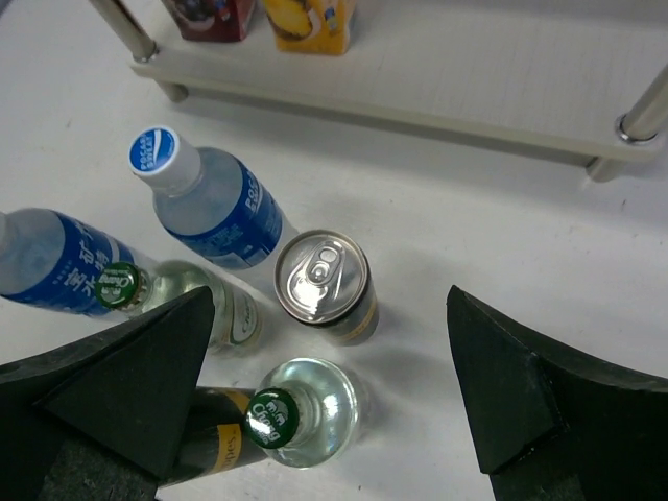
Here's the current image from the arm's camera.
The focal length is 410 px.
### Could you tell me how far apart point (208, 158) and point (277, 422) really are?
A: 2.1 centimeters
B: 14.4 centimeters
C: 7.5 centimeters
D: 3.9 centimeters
B: 14.4 centimeters

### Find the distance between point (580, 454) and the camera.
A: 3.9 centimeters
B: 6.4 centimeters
B: 6.4 centimeters

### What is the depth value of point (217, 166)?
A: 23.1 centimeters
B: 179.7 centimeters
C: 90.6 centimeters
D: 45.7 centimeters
A: 23.1 centimeters

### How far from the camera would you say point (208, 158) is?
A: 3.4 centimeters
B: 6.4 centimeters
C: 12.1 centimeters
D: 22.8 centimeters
D: 22.8 centimeters

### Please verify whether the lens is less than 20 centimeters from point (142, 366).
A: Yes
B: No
A: Yes

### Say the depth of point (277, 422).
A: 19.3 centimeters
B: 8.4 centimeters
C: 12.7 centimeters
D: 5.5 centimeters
A: 19.3 centimeters

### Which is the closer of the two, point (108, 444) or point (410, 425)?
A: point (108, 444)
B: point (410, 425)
A: point (108, 444)

